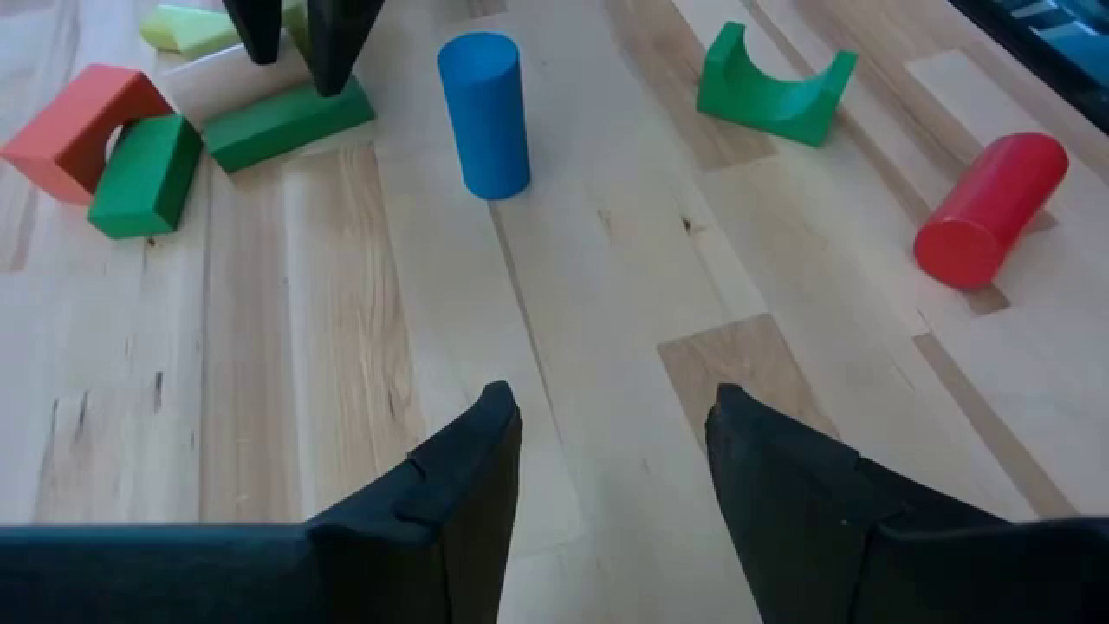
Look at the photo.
If the photo is cropped starting at the upper edge, would the green arch be removed before the red cylinder at x=988, y=208?
yes
If the image were mirrored left to right before planning, on which side, left or right, would the green arch appear?
left
Measuring horizontal pixel position from the image's left edge, is the green arch farther from that edge than the red cylinder at x=988, y=208?
no
If the blue cylinder at x=482, y=111 were nudged slightly to the right in the image, would the gap between it and the red cylinder at x=988, y=208 in the photo shrink?
yes
